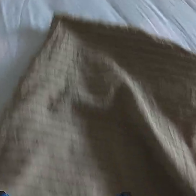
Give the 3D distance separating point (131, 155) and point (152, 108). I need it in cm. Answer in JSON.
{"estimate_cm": 6.1}
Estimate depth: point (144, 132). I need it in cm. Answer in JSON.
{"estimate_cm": 23.2}
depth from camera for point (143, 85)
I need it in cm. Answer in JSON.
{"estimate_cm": 27.2}
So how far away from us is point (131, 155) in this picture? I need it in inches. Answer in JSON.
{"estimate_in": 8.8}
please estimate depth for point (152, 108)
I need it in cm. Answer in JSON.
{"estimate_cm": 25.1}
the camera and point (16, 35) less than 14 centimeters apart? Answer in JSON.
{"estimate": false}
